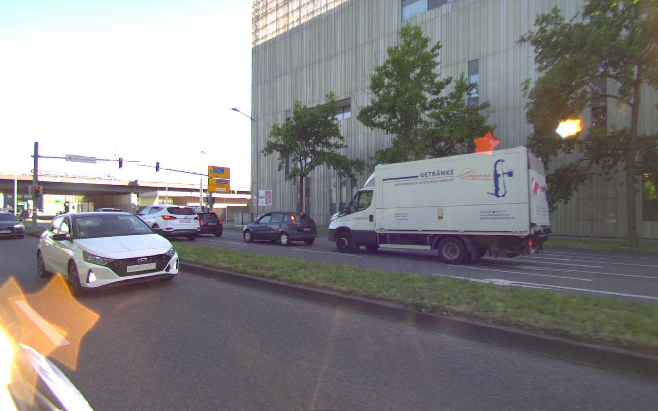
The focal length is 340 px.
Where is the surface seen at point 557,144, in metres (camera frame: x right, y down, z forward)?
(10.23, -2.55, 14.98)

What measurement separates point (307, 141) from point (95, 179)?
5215 cm

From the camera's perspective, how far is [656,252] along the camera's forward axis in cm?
1303

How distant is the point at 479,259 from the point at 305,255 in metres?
5.42

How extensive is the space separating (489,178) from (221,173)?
31.0 m

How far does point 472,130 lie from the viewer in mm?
18420

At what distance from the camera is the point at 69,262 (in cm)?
644

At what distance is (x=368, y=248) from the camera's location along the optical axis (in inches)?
517

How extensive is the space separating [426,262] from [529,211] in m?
2.91

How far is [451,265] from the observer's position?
9.20 m

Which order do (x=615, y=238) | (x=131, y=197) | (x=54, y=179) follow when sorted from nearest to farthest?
(x=615, y=238), (x=54, y=179), (x=131, y=197)

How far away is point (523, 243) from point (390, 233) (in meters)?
3.52

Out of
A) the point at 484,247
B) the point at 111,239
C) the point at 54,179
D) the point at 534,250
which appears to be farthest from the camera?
the point at 54,179

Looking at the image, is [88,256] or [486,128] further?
[486,128]

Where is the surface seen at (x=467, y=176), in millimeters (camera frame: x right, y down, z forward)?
(3781, -702, 9003)

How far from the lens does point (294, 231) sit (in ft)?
46.1

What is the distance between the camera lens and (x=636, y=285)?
6.54 meters

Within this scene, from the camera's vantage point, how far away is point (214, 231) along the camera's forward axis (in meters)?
19.4

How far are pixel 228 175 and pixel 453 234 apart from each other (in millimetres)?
30470

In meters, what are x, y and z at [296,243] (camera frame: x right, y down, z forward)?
(-1.22, 1.65, 15.07)

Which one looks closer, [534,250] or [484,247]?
[534,250]

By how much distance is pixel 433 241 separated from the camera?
32.5 feet

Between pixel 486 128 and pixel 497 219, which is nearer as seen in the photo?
pixel 497 219
